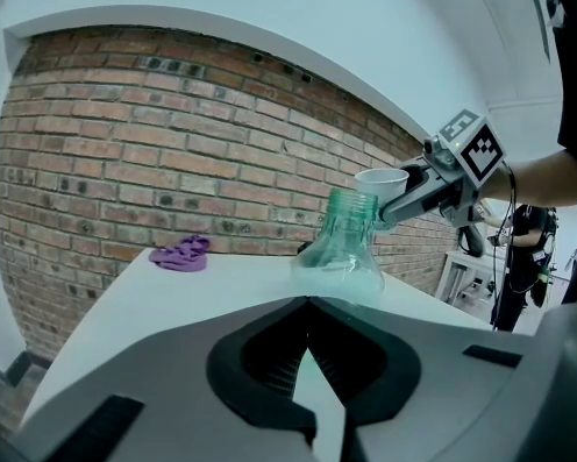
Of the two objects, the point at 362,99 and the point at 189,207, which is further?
the point at 362,99

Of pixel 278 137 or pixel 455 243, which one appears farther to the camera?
pixel 455 243

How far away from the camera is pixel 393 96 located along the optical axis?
1.649ft

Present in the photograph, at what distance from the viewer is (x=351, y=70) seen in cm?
41.6

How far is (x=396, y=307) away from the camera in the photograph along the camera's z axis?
0.378 m

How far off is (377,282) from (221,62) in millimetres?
715

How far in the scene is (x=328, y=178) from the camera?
0.641 meters

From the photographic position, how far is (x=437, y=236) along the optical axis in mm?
1140

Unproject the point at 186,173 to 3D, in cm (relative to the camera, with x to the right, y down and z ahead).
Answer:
(-30.3, -16.2, 46.7)

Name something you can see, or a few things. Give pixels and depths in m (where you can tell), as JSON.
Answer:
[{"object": "purple cloth", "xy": [182, 255], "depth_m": 0.427}, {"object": "cup", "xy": [382, 185], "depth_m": 0.200}, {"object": "green glass jar", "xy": [343, 243]}, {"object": "brick wall", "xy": [166, 149], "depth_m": 0.427}]

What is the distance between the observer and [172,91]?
0.382 metres

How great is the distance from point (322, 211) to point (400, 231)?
0.570 m

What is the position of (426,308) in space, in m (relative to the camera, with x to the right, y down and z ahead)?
(0.361, 0.219, 0.373)

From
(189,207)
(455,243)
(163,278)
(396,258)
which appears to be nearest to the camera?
(163,278)

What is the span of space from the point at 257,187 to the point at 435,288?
6.185ft

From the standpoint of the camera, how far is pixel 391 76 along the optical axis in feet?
1.566

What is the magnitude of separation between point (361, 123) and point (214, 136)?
59.7cm

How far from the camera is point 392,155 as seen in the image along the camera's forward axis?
2.456 feet
